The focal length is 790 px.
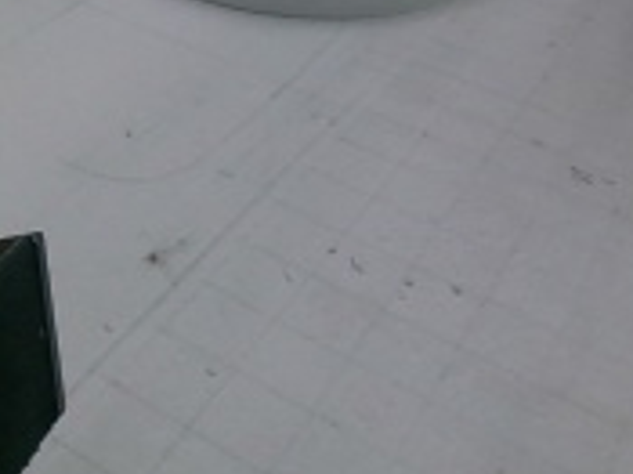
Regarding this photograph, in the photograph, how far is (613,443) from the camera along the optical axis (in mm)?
200

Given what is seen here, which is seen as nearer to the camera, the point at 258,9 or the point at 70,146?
the point at 70,146

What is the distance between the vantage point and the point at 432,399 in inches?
8.14

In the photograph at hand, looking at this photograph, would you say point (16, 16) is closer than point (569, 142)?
No

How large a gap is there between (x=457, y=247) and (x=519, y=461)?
73mm

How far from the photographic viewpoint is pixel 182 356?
8.36 inches

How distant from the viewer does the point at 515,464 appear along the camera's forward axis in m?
0.195

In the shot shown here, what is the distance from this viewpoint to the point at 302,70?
0.305 m

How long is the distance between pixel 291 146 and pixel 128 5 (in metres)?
0.110

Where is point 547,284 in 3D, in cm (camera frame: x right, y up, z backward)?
(7.1, -1.4, -23.7)

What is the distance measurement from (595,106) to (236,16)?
15.1 cm

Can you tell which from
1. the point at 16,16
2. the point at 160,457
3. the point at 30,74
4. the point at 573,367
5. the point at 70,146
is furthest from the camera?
the point at 16,16

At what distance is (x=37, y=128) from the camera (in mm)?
273

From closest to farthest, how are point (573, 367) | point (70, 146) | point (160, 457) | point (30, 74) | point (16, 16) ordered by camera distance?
point (160, 457) → point (573, 367) → point (70, 146) → point (30, 74) → point (16, 16)

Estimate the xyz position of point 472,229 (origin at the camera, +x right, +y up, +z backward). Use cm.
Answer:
(5.0, 0.2, -25.1)

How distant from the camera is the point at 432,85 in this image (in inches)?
11.98

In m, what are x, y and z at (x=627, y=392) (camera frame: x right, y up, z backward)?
(0.085, -0.043, -0.211)

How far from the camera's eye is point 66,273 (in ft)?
0.755

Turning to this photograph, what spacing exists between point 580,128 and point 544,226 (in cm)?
5.9

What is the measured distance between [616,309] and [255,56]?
0.167 m

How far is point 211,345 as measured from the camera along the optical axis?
21.5cm

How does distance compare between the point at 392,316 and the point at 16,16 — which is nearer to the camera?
the point at 392,316

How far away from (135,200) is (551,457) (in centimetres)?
14.5
